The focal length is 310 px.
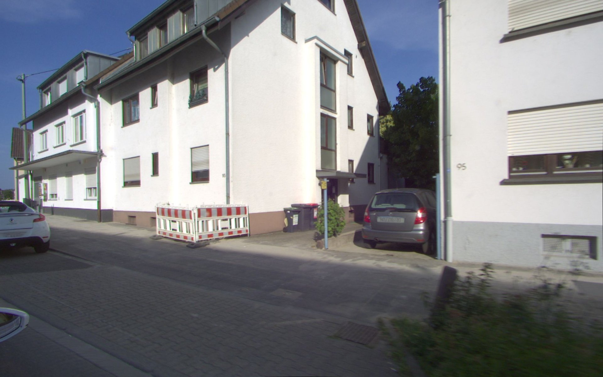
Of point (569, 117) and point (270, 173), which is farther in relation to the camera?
point (270, 173)

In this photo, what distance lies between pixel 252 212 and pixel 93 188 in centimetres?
1077

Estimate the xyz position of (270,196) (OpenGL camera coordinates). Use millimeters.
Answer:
(-1177, -72, -11589)

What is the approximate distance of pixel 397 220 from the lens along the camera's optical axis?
24.8ft

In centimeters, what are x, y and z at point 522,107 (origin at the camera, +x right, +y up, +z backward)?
(427, 162, -597)

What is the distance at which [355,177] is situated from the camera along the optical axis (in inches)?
575

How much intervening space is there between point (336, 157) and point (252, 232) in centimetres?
593

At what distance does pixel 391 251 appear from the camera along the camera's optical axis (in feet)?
26.1

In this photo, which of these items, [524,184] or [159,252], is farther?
[159,252]

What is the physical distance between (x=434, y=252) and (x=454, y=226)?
1.04m

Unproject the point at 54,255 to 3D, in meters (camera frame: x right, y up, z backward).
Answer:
(-6.32, -1.51, -7.88)

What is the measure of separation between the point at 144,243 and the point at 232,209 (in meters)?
2.77

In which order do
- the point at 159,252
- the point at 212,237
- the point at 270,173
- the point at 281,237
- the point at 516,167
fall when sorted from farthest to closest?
1. the point at 270,173
2. the point at 281,237
3. the point at 212,237
4. the point at 159,252
5. the point at 516,167

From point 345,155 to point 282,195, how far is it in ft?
14.8

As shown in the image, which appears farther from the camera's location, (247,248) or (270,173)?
(270,173)

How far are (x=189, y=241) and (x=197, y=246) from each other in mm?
1311

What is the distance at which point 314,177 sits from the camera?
13096 mm

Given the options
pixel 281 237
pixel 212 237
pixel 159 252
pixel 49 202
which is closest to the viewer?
pixel 159 252

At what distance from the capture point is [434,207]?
7.94 metres

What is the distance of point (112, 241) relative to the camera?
9613mm

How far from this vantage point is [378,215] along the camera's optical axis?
7762 mm

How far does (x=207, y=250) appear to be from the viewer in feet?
26.9

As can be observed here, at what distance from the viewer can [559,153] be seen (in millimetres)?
5778
